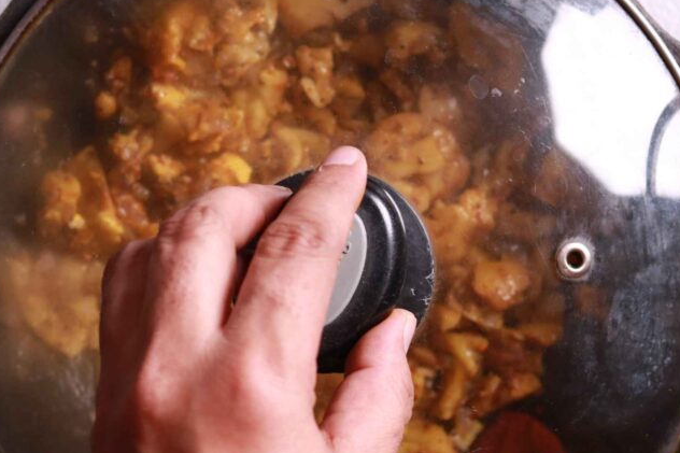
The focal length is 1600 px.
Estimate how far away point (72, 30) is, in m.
0.574
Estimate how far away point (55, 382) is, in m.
0.578
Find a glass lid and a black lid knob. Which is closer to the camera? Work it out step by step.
Glass lid: at (440, 128), depth ≈ 56.7 cm
Black lid knob: at (374, 270), depth ≈ 50.7 cm
Depths: 50.7 < 56.7
Closer: black lid knob
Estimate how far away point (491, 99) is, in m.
0.571
